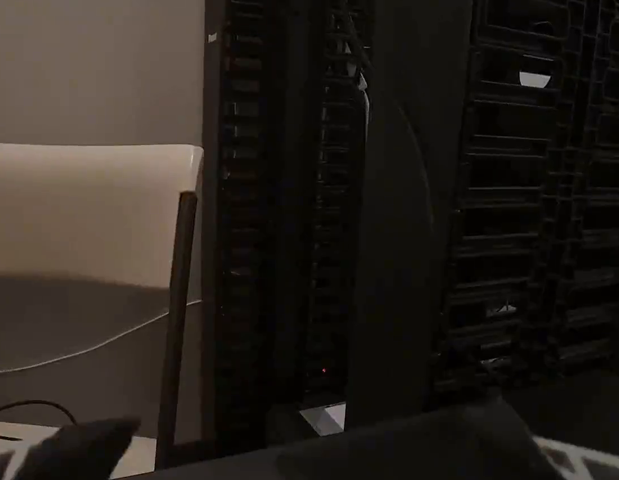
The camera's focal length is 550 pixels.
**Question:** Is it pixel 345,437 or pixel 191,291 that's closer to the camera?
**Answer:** pixel 345,437

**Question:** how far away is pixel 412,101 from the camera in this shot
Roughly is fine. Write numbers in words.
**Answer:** four hundred ninety-four millimetres

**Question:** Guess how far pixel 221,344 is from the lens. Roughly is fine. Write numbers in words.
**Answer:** one thousand one hundred thirty-two millimetres

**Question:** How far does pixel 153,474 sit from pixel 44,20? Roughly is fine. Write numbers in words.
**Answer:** nine hundred fourteen millimetres

